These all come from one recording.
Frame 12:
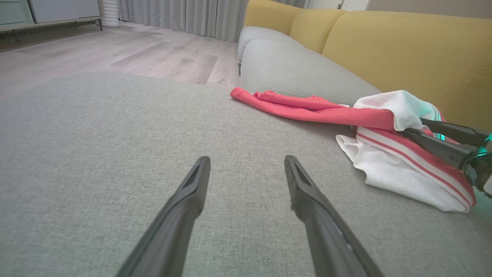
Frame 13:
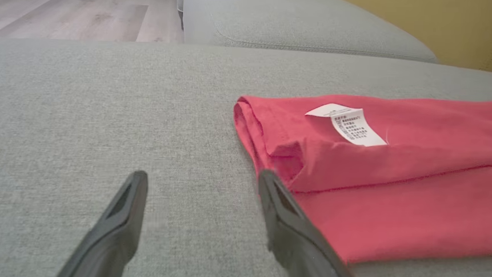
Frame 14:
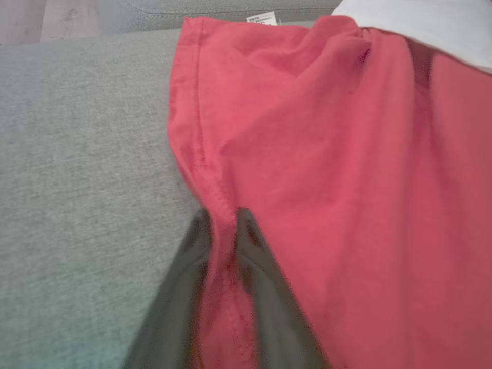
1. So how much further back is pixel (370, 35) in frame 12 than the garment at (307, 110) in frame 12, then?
26.6 in
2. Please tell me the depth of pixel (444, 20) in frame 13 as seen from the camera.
31.0 in
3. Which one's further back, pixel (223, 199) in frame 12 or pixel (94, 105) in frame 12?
pixel (94, 105) in frame 12
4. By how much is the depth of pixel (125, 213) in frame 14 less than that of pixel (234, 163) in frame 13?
3.7 in
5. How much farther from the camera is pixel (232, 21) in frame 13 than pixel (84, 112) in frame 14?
20.4 in
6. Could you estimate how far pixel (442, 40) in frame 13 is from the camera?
31.1 in
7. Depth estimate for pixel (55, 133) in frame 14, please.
4.5 in
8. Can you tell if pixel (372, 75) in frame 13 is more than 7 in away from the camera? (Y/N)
Y
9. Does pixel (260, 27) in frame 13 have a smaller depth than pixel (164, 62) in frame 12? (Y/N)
Y
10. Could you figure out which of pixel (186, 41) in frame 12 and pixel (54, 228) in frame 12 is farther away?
pixel (186, 41) in frame 12
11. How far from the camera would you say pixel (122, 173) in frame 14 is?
4.2 in
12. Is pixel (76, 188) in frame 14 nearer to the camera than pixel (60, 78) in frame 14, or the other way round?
pixel (76, 188) in frame 14
